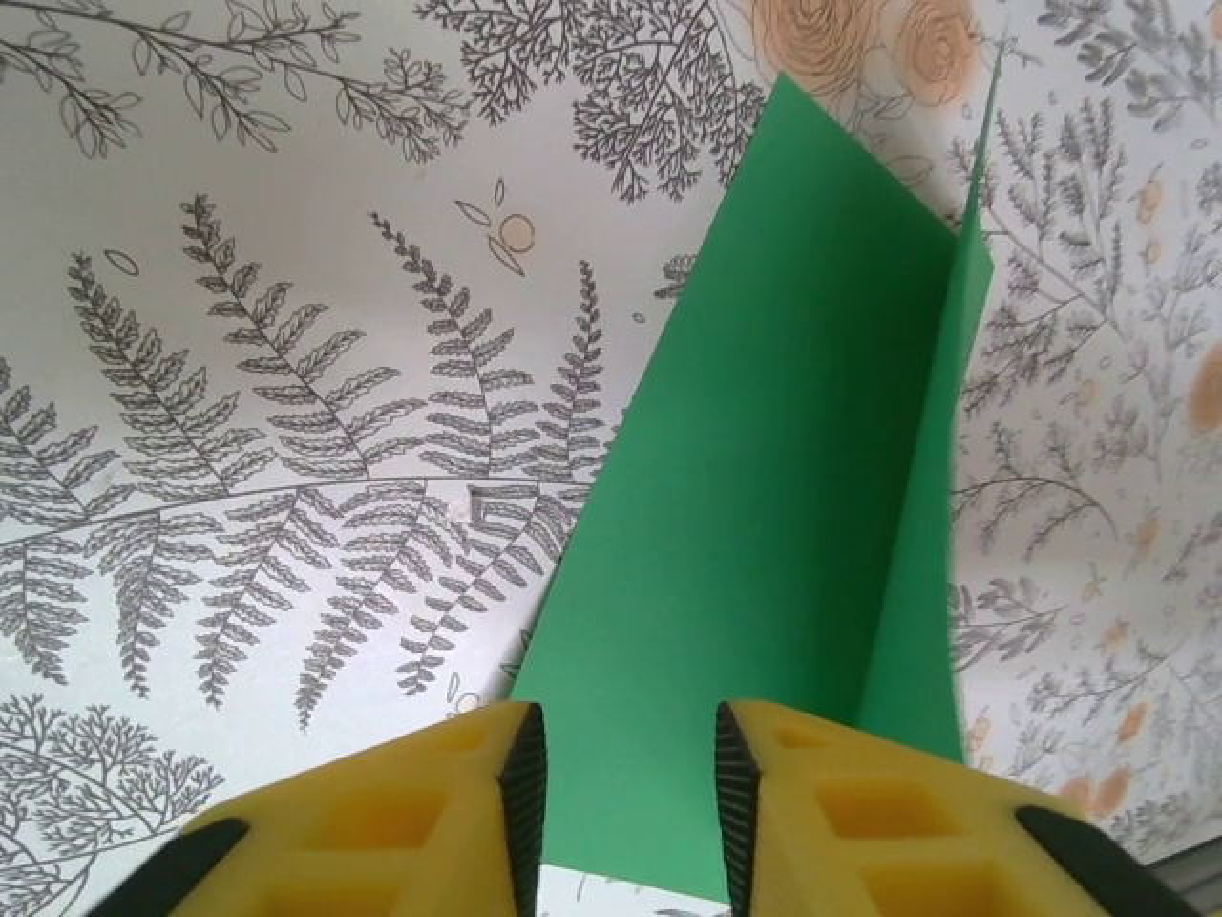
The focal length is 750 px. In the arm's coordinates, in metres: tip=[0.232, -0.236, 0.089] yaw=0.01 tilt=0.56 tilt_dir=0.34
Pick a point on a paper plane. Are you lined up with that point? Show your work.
Paper plane: at (766, 497)
Going straight down, the gripper lands at: (442, 540)
Gap right in the image: about 0.088 m
Gap up in the image: about -0.006 m (measured parallel to the ground, though from here the point appears above the landing spot)
Image right, in the arm's axes = (cos(yaw), sin(yaw)) = (cos(0.01), sin(0.01)) = (1.000, 0.010)
Image up, in the arm's axes = (-sin(yaw), cos(yaw)) = (-0.010, 1.000)
Move = gap right * image right + gap up * image up = 0.088 * (1.000, 0.010) + (-0.006) * (-0.010, 1.000) = (0.088, -0.005) m
Target = tip + move = (0.232, -0.236) + (0.088, -0.005) = (0.320, -0.241) m
Length of the move = sqrt(0.088^2 + (-0.005)^2) = 0.088 m
Lined up (within 0.02 m)? 0.088 >= 0.02, so no
